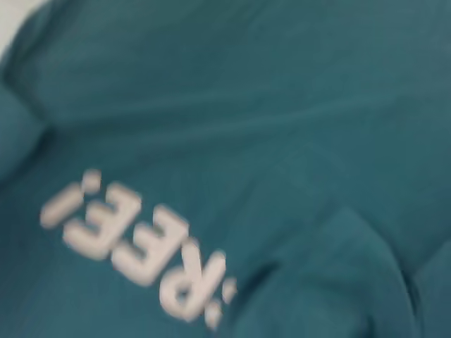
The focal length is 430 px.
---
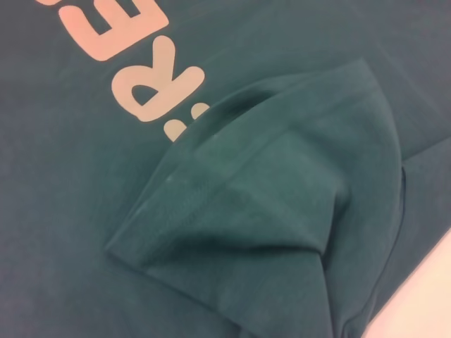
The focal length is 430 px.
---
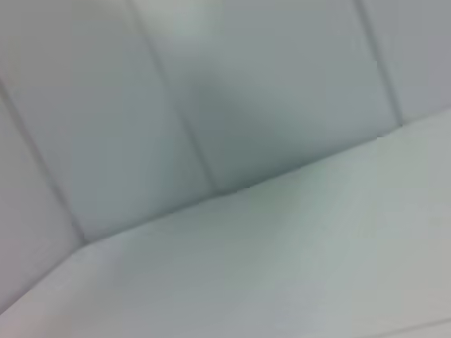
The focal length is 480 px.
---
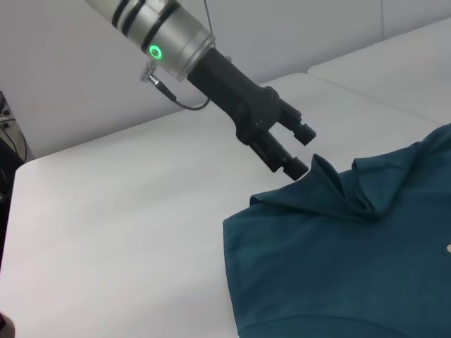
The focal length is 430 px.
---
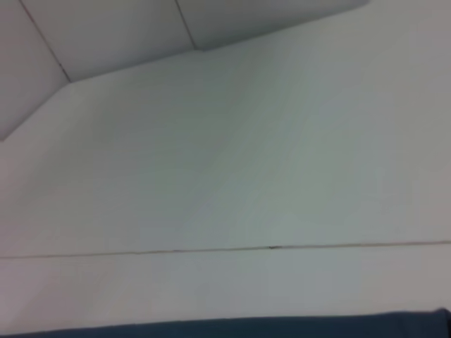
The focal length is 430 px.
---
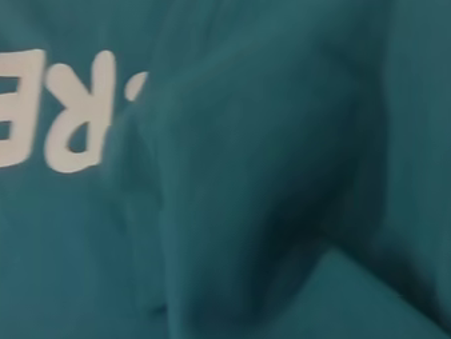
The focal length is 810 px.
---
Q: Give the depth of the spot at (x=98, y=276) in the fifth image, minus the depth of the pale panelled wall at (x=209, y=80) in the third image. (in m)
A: -0.504 m.
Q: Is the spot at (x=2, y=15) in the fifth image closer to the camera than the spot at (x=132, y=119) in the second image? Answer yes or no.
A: No.
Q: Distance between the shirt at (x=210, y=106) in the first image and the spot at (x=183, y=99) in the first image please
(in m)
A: 0.025 m.
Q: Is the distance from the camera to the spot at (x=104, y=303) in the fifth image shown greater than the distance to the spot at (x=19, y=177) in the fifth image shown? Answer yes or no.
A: No.
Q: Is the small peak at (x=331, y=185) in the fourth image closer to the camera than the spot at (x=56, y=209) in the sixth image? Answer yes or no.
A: No.
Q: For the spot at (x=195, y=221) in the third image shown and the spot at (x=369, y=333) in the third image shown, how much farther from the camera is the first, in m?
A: 0.559 m.
